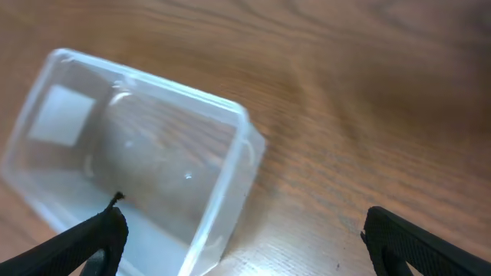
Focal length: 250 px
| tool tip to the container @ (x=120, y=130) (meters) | 0.353 |
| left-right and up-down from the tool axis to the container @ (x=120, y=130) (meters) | 0.194 left / 0.081 down |
